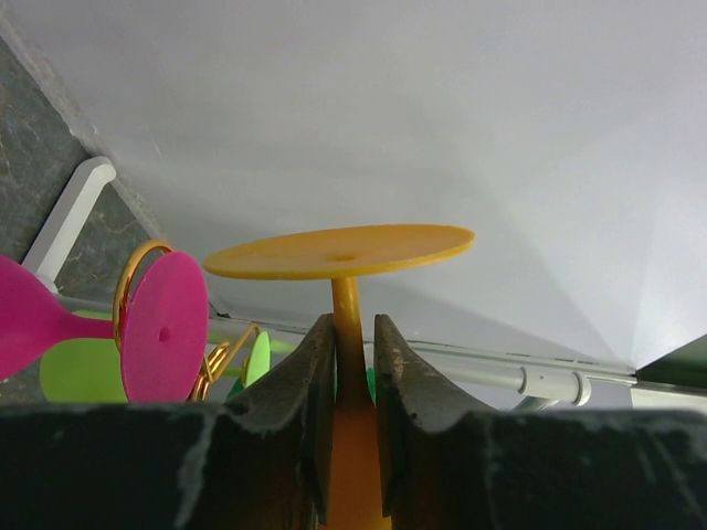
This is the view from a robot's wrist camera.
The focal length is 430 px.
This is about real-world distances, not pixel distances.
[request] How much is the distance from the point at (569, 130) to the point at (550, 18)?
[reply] My estimate is 11.6 centimetres.
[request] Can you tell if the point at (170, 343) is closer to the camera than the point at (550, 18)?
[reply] Yes.
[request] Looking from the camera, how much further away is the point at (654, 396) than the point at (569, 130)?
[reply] About 84.2 centimetres.
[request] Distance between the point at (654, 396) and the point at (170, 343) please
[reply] 146.3 centimetres
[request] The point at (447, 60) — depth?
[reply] It's about 36.6 centimetres away.
